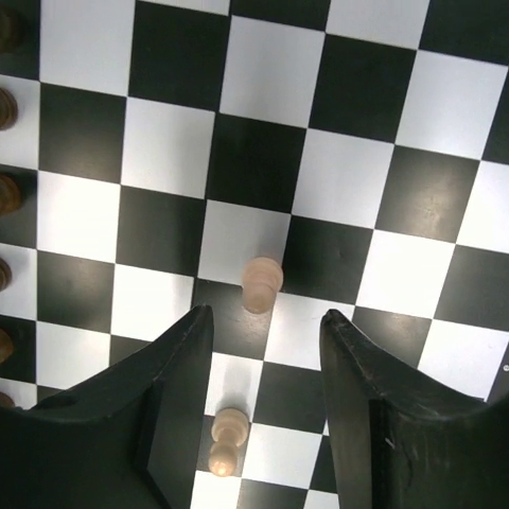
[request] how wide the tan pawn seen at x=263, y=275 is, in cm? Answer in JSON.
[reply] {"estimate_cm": 1.4}
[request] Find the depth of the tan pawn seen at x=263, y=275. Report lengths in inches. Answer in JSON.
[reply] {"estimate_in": 6.6}
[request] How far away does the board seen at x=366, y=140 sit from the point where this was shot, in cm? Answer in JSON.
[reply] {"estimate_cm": 16.3}
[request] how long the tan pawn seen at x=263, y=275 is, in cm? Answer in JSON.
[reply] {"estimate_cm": 2.1}
